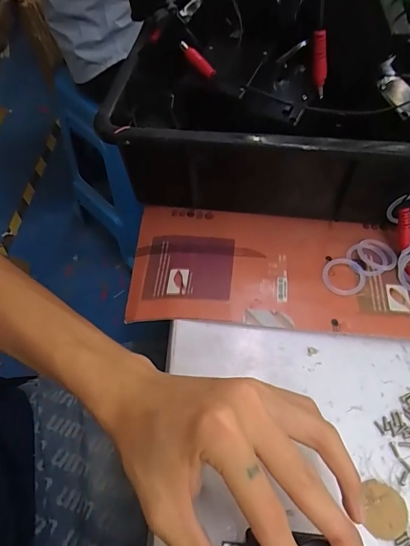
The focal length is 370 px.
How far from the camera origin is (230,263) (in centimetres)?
32.5

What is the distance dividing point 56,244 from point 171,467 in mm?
1310

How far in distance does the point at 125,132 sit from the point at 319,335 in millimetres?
215

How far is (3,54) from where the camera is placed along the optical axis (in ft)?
6.44

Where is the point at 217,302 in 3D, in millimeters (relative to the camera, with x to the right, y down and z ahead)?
(10, 24, 300)

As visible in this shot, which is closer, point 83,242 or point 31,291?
point 31,291

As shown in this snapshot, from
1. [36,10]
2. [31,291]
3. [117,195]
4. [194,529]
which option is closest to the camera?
[194,529]

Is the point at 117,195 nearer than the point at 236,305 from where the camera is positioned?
No

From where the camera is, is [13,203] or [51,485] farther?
[13,203]

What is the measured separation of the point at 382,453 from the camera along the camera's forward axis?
0.24m

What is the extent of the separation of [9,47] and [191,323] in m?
2.13

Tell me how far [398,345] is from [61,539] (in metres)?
0.36

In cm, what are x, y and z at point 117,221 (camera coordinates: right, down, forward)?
(-26.7, -15.8, 113.2)

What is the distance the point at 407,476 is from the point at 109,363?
0.662 ft

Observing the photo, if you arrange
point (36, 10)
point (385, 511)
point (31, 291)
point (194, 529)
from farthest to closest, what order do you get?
point (36, 10), point (31, 291), point (385, 511), point (194, 529)

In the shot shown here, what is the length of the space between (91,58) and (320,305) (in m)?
0.77

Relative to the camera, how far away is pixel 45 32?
121.3cm

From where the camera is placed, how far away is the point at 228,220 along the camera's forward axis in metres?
0.35

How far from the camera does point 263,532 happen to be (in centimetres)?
16.2

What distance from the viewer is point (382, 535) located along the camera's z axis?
214 millimetres

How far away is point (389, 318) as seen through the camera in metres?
0.29

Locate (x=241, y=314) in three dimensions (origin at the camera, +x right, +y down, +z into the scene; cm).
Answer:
(2.9, 3.3, 29.3)

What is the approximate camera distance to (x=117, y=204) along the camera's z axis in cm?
109.5
